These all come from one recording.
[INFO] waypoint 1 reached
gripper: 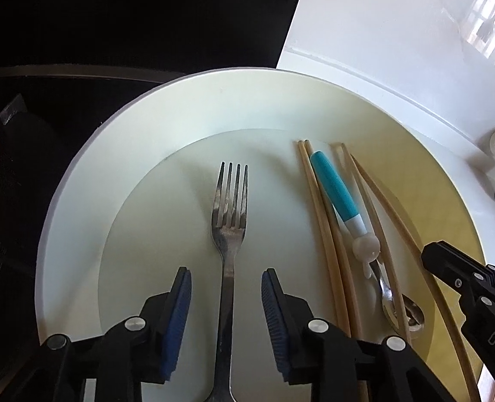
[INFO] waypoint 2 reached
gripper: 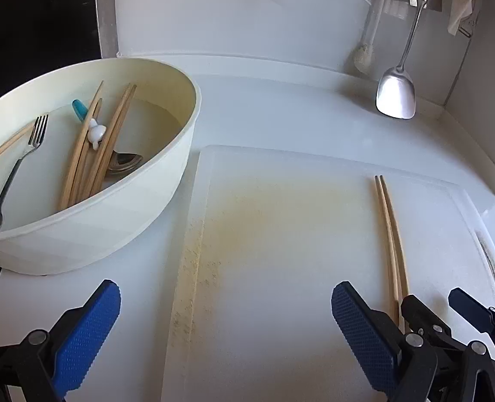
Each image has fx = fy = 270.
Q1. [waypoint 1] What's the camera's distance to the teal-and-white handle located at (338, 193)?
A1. 181mm

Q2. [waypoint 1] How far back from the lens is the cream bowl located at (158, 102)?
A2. 148mm

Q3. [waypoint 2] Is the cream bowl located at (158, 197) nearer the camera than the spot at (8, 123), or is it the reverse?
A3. The cream bowl located at (158, 197)

